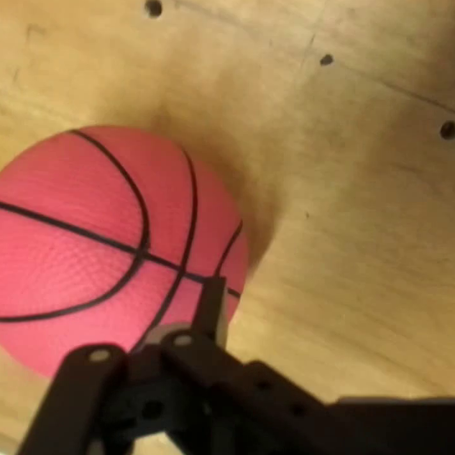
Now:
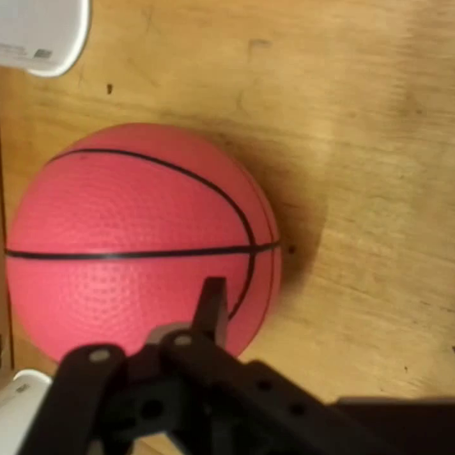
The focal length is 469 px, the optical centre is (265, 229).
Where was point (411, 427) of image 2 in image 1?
on the gripper
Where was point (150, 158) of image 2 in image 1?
moved
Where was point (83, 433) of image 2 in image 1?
on the gripper
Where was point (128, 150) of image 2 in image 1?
moved
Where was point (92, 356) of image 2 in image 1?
on the gripper
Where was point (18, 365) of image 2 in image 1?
out of view
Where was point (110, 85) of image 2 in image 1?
out of view
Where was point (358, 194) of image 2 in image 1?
hidden
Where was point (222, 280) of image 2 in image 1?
on the gripper
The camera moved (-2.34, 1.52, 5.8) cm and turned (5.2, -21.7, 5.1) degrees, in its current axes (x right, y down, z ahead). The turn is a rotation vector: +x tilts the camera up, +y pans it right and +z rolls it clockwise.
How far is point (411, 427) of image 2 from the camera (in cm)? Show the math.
In image 1: it moves with the camera, so can't triangulate
Estimated depth ≈ 9.0 cm
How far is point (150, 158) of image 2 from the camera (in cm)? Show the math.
In image 1: it moved, so can't triangulate
Estimated depth ≈ 18.8 cm
